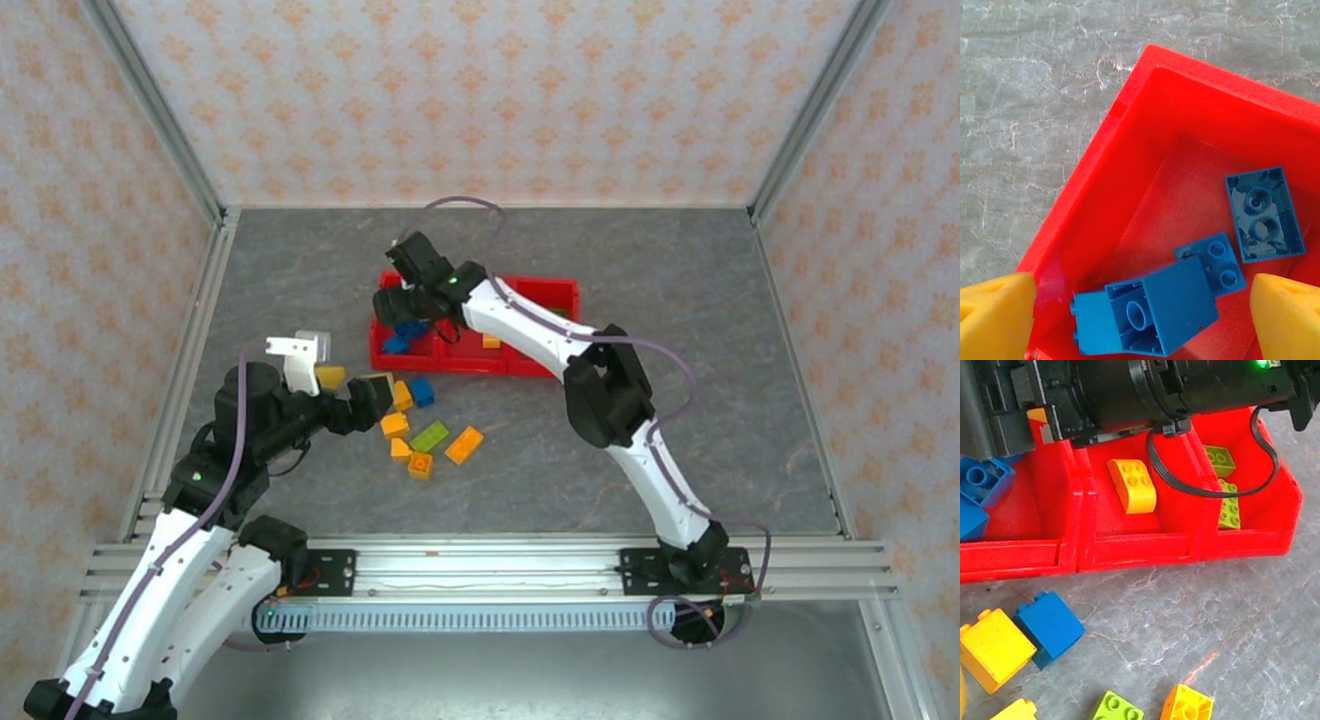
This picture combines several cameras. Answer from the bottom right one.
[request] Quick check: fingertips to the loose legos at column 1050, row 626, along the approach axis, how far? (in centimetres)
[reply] 16.1 cm in the pointing direction.
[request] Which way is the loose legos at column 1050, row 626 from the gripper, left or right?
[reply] My answer: left.
